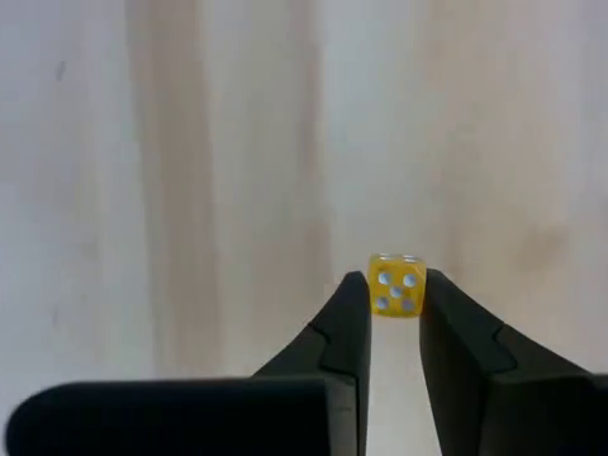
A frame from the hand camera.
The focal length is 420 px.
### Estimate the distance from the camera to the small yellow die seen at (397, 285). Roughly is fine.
Maybe 0.10 m.

